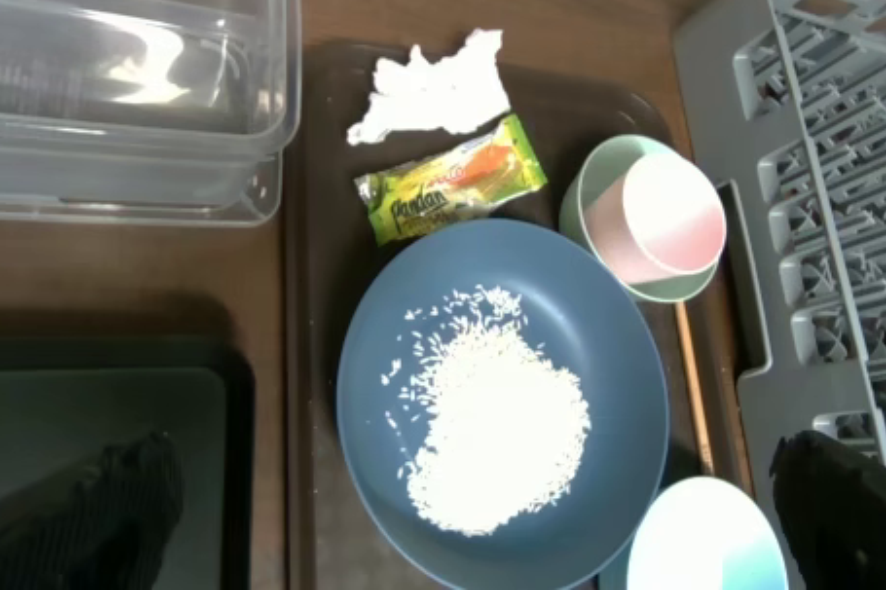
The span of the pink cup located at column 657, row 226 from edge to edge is 8.4 cm.
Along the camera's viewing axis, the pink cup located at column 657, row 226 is 38.3 cm out.
